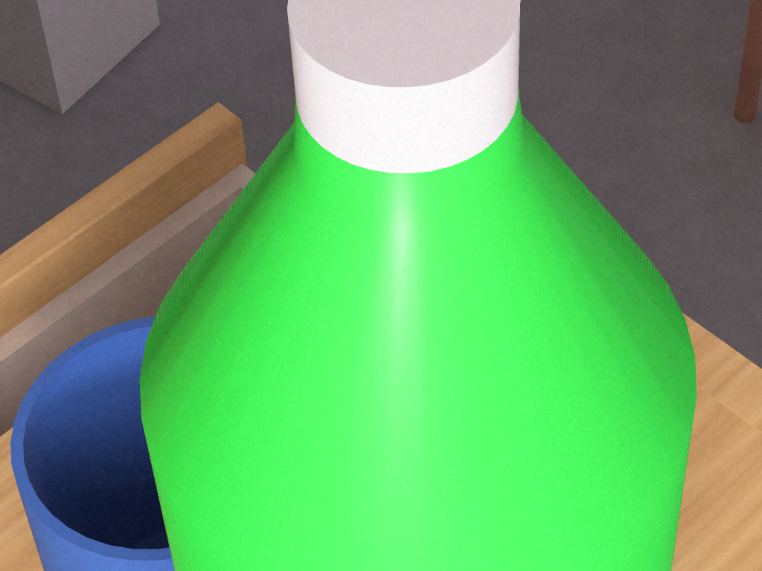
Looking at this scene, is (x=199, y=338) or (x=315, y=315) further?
(x=199, y=338)

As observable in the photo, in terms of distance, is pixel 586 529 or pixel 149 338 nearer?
pixel 586 529

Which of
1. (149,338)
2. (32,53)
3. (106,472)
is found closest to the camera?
(149,338)

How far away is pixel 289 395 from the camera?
11.38 inches

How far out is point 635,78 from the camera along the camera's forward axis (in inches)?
106.00

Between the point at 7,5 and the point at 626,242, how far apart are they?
92.27 inches

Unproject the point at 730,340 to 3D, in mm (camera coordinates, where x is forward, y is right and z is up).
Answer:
(2417, 412, -65)

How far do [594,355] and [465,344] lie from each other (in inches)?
0.91

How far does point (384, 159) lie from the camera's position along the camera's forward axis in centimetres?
26.5

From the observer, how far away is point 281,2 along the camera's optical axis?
2807mm

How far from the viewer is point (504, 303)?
0.281 metres

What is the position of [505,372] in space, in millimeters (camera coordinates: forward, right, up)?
(285, 17, -12)

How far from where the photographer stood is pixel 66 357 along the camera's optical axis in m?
0.501

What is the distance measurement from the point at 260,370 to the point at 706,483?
1.037ft

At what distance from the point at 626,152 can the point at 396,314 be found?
7.741 feet

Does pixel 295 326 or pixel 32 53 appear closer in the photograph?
pixel 295 326

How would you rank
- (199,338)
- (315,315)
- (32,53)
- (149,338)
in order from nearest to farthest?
(315,315) < (199,338) < (149,338) < (32,53)

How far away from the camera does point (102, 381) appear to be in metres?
0.515

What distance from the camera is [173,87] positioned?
2712 millimetres

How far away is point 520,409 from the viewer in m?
0.287

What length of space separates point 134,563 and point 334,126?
223 mm

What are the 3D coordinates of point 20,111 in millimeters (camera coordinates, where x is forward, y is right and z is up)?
(2694, -474, 229)
